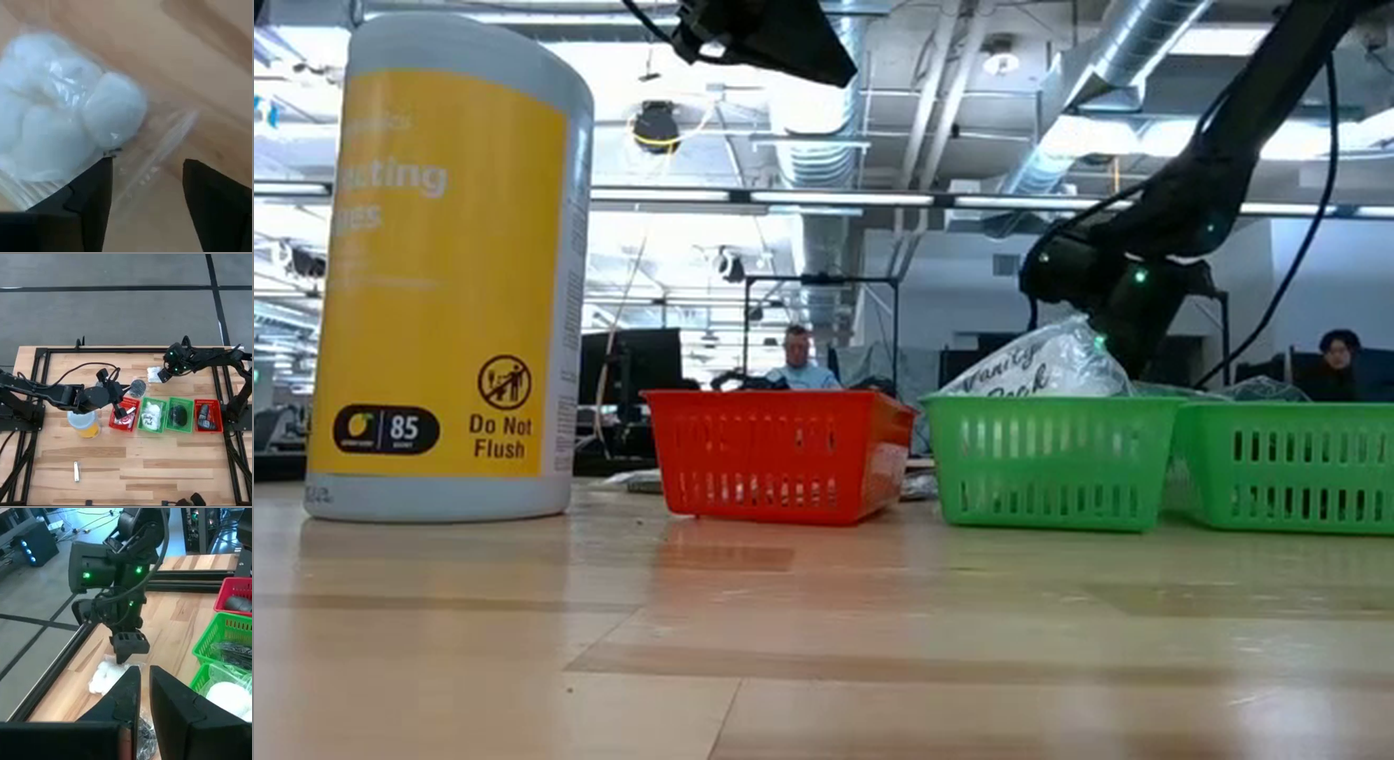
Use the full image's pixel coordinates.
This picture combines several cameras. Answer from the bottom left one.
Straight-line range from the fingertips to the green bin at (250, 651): 28.0 cm.
